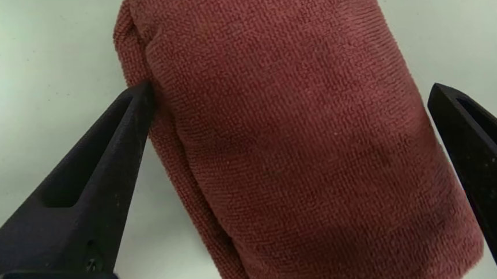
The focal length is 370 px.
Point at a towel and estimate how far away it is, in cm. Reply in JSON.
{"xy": [298, 125], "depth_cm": 10.0}
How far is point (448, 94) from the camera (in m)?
0.112
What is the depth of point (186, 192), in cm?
12.2
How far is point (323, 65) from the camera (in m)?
0.101
